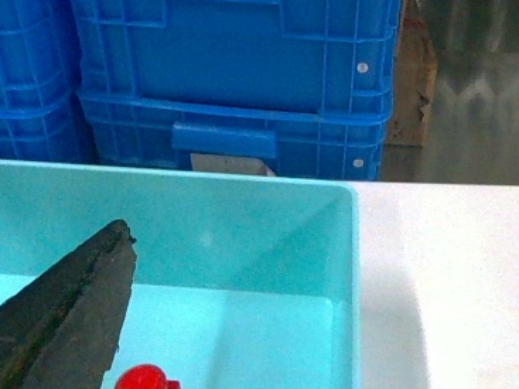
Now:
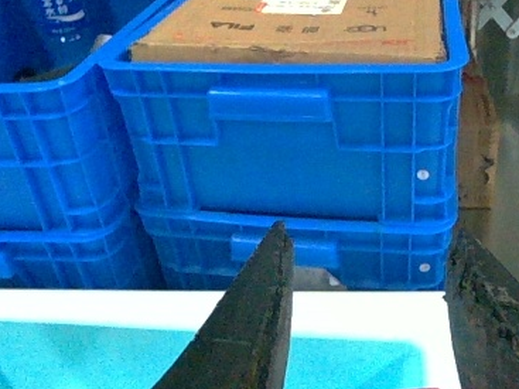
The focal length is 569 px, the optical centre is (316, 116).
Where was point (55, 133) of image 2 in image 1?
out of view
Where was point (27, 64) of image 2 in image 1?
out of view
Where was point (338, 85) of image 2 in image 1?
out of view
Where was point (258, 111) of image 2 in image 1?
out of view
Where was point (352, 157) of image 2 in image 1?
[297, 46]
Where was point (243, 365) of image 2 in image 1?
on the gripper
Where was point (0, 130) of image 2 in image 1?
out of view
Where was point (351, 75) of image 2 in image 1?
out of view
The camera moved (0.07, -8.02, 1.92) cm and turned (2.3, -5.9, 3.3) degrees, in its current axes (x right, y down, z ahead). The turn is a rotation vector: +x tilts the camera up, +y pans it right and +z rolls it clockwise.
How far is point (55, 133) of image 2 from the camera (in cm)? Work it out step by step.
In image 1: out of view, so can't triangulate
Depth by eye ≈ 49.9 cm
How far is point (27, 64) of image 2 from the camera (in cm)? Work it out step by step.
In image 1: out of view, so can't triangulate
Depth by eye ≈ 88.9 cm
